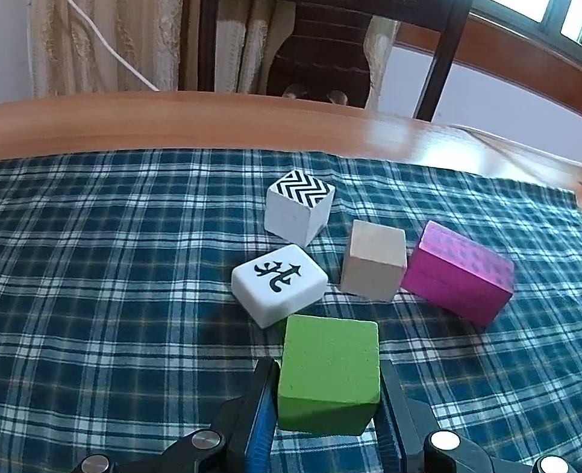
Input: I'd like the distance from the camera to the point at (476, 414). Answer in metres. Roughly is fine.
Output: 0.15 m
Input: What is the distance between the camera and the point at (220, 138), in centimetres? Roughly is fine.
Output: 32 cm
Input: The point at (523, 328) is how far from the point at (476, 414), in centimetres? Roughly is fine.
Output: 8 cm
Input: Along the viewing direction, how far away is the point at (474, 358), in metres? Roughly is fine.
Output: 0.17 m
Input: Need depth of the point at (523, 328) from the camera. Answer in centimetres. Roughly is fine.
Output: 19 cm
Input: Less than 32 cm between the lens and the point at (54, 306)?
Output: yes
